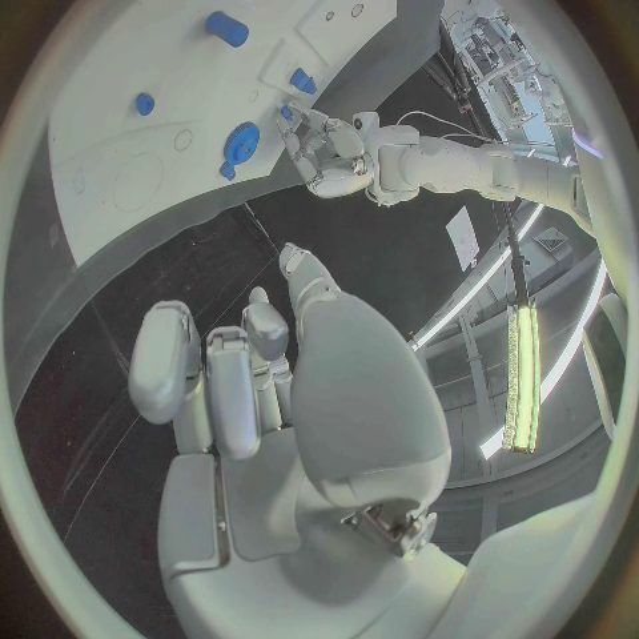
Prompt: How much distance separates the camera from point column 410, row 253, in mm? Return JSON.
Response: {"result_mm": 964}

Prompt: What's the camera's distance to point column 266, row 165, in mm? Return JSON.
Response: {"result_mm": 336}

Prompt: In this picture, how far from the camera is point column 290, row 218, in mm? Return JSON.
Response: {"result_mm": 948}

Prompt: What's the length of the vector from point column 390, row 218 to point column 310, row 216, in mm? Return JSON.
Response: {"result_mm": 460}

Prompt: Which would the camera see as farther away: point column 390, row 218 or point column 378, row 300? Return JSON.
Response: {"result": "point column 378, row 300"}

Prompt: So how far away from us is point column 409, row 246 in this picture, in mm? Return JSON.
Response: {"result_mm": 953}

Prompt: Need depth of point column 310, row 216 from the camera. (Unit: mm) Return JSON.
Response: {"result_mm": 941}

